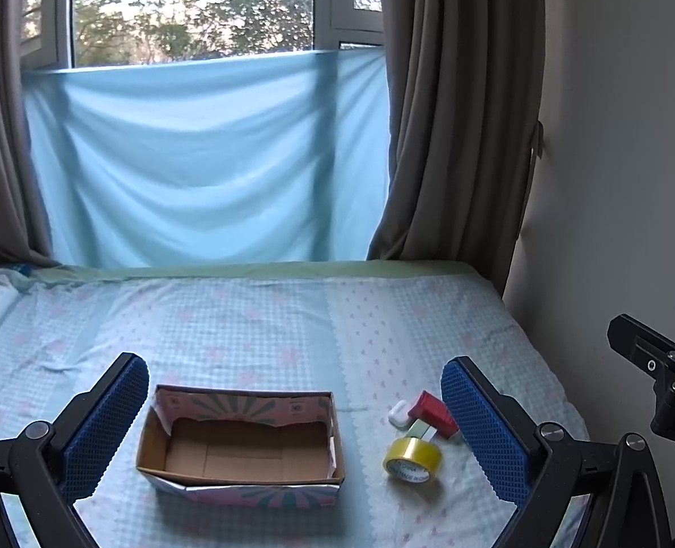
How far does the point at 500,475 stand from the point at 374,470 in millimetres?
562

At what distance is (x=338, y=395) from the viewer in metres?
0.681

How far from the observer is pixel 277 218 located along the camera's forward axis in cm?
119.2

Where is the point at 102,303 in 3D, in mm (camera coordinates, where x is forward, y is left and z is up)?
(810, 649, -91)

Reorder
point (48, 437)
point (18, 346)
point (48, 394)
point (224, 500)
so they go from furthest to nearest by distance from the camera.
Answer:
point (18, 346), point (48, 394), point (224, 500), point (48, 437)

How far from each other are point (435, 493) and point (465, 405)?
554 millimetres

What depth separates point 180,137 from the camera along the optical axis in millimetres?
974

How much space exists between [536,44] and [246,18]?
0.883 m

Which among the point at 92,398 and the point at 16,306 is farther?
the point at 16,306

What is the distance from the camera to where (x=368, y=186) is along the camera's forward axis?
1.181m

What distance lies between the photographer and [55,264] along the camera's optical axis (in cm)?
97.8

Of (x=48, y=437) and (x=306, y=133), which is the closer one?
(x=48, y=437)

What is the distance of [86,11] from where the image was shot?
2.215 ft

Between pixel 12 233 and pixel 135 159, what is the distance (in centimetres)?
52.8

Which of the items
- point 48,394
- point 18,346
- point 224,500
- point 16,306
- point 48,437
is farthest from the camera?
point 16,306

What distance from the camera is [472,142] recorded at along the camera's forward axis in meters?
0.909

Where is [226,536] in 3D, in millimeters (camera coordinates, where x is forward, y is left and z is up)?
(416, 160, -424)

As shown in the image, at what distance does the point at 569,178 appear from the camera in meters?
0.800

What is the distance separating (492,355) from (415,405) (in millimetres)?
291

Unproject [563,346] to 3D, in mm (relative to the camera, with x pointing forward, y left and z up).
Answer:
(859, -676, -220)

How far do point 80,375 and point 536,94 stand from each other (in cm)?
141.8

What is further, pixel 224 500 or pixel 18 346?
pixel 18 346

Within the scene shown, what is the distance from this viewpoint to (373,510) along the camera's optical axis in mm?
485
